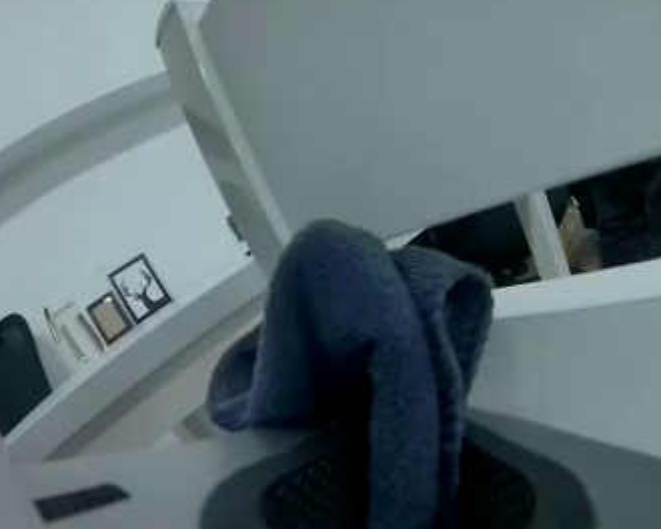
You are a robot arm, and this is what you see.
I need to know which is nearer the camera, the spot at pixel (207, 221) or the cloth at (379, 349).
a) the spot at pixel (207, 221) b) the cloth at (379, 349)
b

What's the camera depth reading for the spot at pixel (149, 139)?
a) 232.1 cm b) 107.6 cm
b

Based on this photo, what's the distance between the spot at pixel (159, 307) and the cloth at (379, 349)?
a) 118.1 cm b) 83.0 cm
a

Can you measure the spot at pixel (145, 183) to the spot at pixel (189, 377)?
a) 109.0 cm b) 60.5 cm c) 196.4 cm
a

